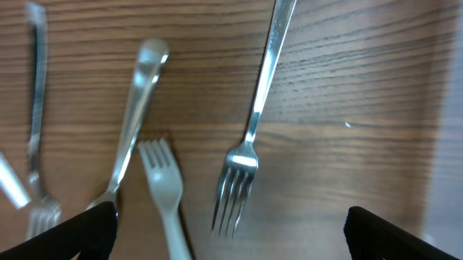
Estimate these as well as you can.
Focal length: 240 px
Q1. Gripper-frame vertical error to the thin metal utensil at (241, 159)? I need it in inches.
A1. Go 1 in down.

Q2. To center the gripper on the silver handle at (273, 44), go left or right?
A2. Right.

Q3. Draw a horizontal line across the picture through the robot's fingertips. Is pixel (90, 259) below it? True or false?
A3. True.

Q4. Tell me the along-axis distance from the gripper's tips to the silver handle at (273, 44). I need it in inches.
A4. Something like 4 in.

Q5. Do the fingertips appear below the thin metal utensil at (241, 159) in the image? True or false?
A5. True.

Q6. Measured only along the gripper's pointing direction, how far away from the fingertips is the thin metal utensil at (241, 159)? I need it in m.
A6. Estimated 0.08 m.

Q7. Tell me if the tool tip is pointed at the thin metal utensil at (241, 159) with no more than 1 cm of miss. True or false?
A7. false

